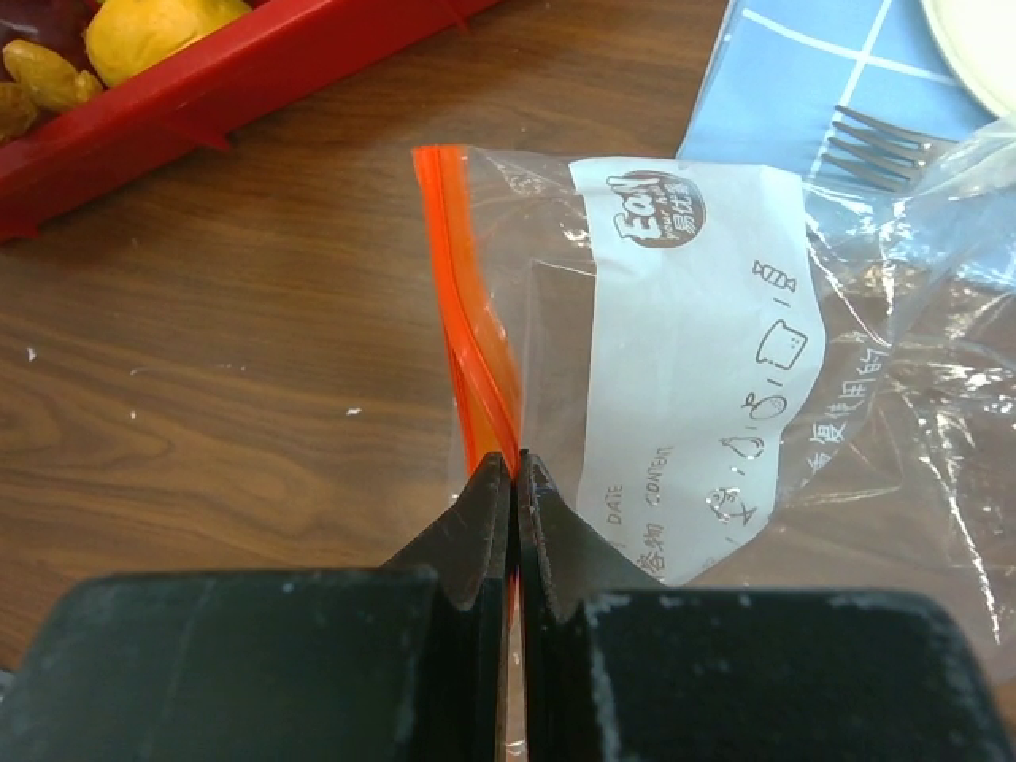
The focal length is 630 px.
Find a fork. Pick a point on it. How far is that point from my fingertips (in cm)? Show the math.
Where the fingertips would meet: at (514, 466), depth: about 14.9 cm
Fork: at (894, 154), depth: about 25.4 cm
Ahead = object depth - fingertip depth = 25.4 - 14.9 = 10.5 cm
Right of the fingertips: about 15.5 cm
Down from the fingertips: about -11.5 cm
Total distance = sqrt(ahead^2 + right^2 + down^2) = sqrt(10.5^2 + 15.5^2 + (-11.5)^2) = 22.0 cm
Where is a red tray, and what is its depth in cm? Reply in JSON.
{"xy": [288, 48], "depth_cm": 25.7}
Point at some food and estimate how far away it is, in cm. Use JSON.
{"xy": [132, 32], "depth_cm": 27.6}
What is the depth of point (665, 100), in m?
0.281
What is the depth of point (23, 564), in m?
0.410
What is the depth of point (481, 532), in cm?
9.5
